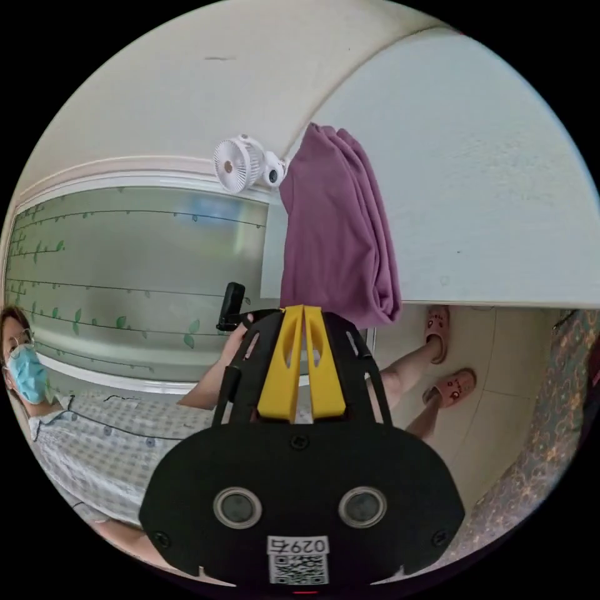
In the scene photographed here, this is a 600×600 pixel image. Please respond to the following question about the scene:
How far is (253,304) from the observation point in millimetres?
803
